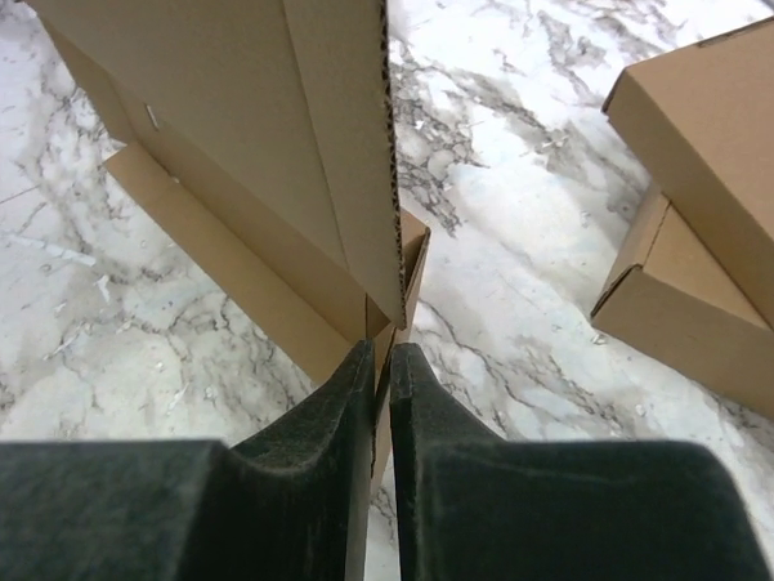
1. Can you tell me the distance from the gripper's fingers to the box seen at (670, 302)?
0.153 m
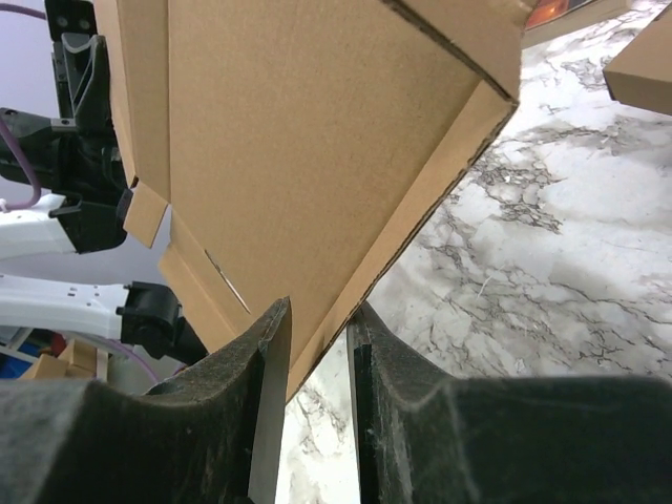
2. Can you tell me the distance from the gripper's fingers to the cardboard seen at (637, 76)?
0.255 m
